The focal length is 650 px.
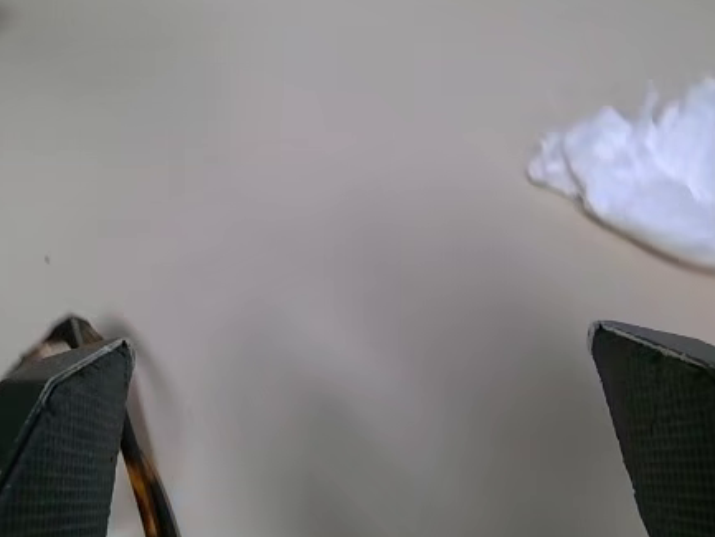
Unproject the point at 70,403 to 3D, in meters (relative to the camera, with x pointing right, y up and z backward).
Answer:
(-0.033, -0.016, -0.071)

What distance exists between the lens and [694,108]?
269mm

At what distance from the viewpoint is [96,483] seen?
0.08 m

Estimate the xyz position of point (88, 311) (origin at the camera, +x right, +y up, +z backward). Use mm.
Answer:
(-80, -13, -188)

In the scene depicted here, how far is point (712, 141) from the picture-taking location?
0.26m

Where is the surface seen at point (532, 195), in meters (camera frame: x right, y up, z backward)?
(0.061, 0.025, -0.237)

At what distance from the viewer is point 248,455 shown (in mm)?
168

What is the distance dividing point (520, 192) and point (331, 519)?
13.4cm

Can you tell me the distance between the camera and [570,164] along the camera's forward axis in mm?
229

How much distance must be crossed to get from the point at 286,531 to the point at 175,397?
4.8 centimetres

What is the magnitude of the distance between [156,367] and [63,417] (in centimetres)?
11.4

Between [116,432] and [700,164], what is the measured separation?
235mm

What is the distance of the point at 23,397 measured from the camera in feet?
0.22

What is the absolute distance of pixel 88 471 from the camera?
75mm

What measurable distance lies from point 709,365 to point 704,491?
0.01 meters

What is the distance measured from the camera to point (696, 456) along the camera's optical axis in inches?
3.00

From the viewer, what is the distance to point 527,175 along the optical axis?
0.794ft
